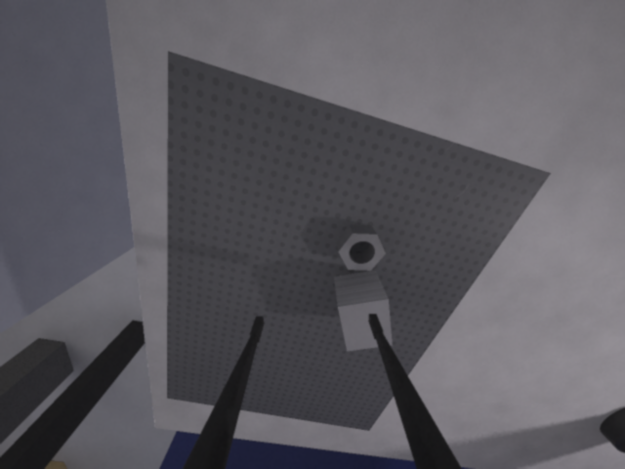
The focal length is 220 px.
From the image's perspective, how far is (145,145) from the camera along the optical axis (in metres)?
0.159

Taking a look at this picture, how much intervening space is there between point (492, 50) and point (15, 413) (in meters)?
2.057

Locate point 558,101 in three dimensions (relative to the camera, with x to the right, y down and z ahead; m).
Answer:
(0.160, -0.087, 0.146)

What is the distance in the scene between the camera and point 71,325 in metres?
1.214

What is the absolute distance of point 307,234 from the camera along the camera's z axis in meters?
0.187

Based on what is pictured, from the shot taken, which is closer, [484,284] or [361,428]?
[484,284]

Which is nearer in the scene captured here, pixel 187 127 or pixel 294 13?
pixel 294 13

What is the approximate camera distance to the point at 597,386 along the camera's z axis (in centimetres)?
26.8

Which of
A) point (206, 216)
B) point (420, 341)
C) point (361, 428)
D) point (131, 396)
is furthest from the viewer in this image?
point (131, 396)

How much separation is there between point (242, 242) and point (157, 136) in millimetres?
96

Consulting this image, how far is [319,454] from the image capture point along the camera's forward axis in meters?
0.460

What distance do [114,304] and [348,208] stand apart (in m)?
1.474

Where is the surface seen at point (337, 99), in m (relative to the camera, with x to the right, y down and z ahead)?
(0.016, -0.088, 0.146)

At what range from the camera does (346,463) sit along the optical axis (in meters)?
0.457

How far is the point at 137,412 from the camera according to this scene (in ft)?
5.101

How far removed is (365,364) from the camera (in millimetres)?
255

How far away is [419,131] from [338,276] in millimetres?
130
